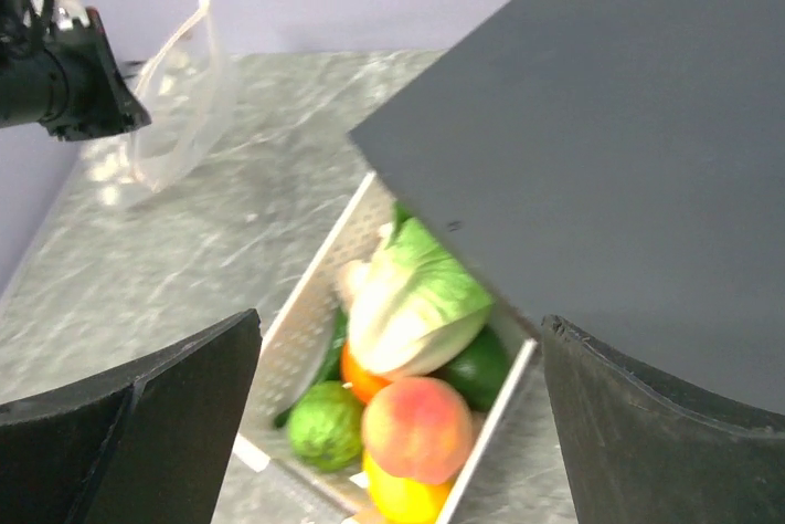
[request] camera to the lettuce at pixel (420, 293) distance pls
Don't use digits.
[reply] thirty-five centimetres
